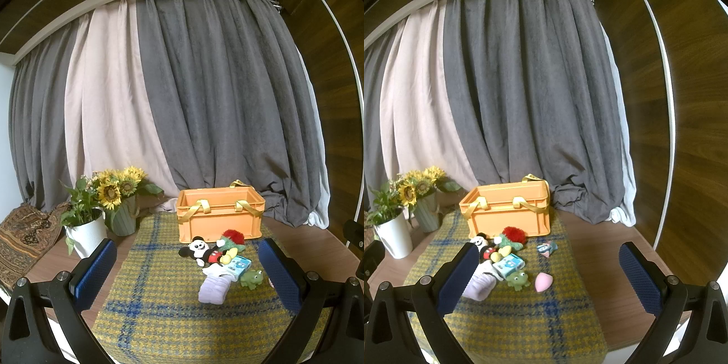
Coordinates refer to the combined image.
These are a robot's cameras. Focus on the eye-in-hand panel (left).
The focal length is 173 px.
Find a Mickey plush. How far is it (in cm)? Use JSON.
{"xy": [205, 250], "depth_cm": 46.9}
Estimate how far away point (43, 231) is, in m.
0.606
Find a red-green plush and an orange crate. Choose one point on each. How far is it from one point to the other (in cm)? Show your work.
Red-green plush: at (231, 239), depth ≈ 47.9 cm
Orange crate: at (219, 214), depth ≈ 52.9 cm
Gap in the image plane ≈ 7.5 cm
Depth gap = 52.9 − 47.9 = 5.0 cm
Straight-line distance = √(gap in the image plane² + depth gap²) = √(7.5² + 5.0²) = 9.0 cm
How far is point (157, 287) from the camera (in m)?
0.384
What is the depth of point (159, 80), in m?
0.607
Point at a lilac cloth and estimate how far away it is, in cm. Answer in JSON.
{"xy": [214, 288], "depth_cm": 31.8}
